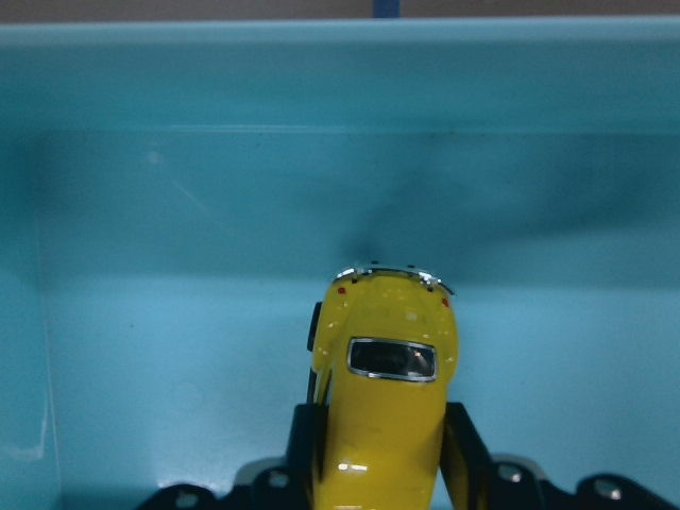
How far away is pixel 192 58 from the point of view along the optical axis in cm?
10.5

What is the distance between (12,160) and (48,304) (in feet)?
0.202

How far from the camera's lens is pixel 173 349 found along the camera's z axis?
0.210m

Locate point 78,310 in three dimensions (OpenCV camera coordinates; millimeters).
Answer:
(-116, 25, 211)

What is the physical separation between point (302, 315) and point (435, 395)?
77 mm

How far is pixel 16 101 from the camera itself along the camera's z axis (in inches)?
6.25

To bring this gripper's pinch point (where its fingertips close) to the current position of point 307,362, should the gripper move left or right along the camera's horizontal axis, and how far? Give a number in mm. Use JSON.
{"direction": "left", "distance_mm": 27}

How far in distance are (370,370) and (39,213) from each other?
159mm

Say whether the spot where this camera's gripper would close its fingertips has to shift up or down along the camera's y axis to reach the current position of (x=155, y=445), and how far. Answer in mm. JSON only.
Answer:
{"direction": "down", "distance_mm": 26}

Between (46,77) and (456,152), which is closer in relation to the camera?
(46,77)

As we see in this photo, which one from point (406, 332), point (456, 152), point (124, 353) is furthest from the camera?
point (124, 353)

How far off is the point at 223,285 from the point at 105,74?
101 millimetres

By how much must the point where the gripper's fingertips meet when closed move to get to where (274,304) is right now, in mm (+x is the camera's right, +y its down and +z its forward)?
(-40, -38, 43)

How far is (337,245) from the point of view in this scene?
19.6 cm

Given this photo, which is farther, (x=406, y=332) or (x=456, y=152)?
(x=456, y=152)

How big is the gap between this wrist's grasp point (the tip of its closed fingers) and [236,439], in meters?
0.082

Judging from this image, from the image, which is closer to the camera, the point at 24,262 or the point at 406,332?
the point at 406,332

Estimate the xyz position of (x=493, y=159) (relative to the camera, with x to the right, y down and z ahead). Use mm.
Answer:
(56, -35, 185)

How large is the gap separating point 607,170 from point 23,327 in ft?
0.789

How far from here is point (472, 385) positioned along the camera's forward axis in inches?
7.88

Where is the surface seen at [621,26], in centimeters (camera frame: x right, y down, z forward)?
(4.9, -4.0, 8.6)

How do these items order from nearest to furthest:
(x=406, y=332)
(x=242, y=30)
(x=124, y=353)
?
(x=242, y=30)
(x=406, y=332)
(x=124, y=353)

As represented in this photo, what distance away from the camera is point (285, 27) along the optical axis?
91 mm

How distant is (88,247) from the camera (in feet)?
0.677

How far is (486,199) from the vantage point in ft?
0.616

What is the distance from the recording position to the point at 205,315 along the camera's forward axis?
206mm

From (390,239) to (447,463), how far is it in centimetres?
8.3
